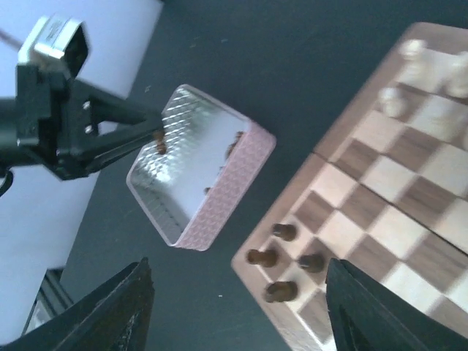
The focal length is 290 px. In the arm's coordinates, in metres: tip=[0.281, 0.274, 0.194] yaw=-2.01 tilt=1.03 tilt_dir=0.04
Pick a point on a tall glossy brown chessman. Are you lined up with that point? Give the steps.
Tall glossy brown chessman: at (280, 292)
Where the gripper would land, going straight down: (377, 289)
Gap right in the image ≈ -0.060 m
Gap up in the image ≈ -0.002 m
Image right, in the arm's axes = (cos(yaw), sin(yaw)) = (cos(-2.01), sin(-2.01)) = (-0.425, -0.905)
Image up, in the arm's axes = (-sin(yaw), cos(yaw)) = (0.905, -0.425)
Move = gap right × image right + gap up × image up = -0.060 × (-0.425, -0.905) + (-0.002) × (0.905, -0.425) = (0.024, 0.055) m
Goal = tip + move = (0.281, 0.274) + (0.024, 0.055) = (0.305, 0.329) m
Distance to move = √(0.024² + 0.055²) = 0.060 m
Lined up (within 0.02 m)? 0.060 ≥ 0.02, so no
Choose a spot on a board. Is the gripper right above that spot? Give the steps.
Board: at (376, 200)
Where the gripper would land, going straight down: (377, 289)
Gap right in the image ≈ 0.017 m
Gap up in the image ≈ 0.065 m
Image right, in the arm's axes = (cos(yaw), sin(yaw)) = (cos(-2.01), sin(-2.01)) = (-0.425, -0.905)
Image up, in the arm's axes = (-sin(yaw), cos(yaw)) = (0.905, -0.425)
Move = gap right × image right + gap up × image up = 0.017 × (-0.425, -0.905) + 0.065 × (0.905, -0.425) = (0.052, -0.043) m
Goal = tip + move = (0.281, 0.274) + (0.052, -0.043) = (0.333, 0.231) m
Distance to move = √(0.052² + (-0.043)²) = 0.067 m
Lined up (within 0.02 m)? 0.067 ≥ 0.02, so no
